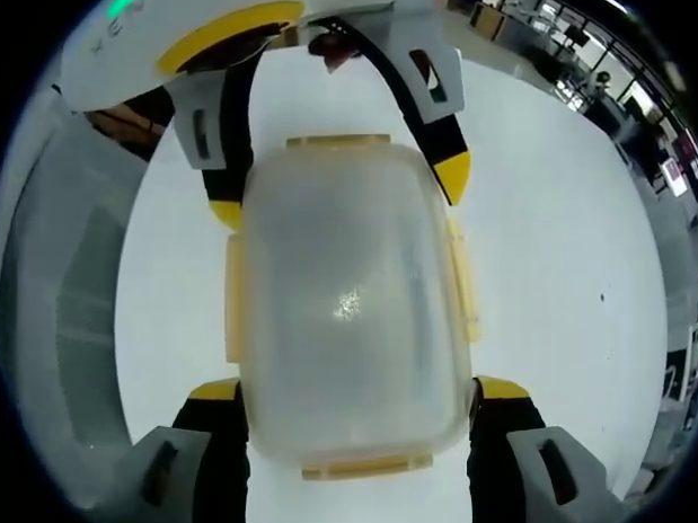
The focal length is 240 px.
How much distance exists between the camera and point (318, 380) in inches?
4.16

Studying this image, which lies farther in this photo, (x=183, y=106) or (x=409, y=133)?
(x=409, y=133)

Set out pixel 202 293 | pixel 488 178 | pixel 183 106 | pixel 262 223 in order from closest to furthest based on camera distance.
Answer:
pixel 183 106 < pixel 262 223 < pixel 202 293 < pixel 488 178

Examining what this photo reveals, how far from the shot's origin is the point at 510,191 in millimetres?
210

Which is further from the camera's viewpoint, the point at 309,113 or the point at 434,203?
the point at 309,113

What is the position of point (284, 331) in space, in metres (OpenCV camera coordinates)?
(-0.032, 0.035, 0.112)

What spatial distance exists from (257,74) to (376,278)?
362 millimetres

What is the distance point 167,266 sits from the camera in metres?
0.174

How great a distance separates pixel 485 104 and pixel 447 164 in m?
0.293

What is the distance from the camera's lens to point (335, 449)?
0.095 metres

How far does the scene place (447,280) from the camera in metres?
0.124

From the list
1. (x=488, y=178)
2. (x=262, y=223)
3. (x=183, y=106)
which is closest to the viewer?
(x=183, y=106)

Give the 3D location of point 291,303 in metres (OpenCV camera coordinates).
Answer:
(-0.029, 0.021, 0.117)

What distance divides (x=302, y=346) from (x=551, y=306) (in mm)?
235

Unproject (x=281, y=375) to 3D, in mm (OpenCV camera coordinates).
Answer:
(-34, 56, 105)

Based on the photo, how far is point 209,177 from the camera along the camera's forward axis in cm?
10.2

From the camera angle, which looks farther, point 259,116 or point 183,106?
point 259,116

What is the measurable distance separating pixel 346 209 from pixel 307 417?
11.3cm

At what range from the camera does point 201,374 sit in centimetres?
14.9

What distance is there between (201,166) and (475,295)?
20.4 centimetres

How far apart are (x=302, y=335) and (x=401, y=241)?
0.235 ft

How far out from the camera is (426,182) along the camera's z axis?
13.8 centimetres

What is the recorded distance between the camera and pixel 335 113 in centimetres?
23.1
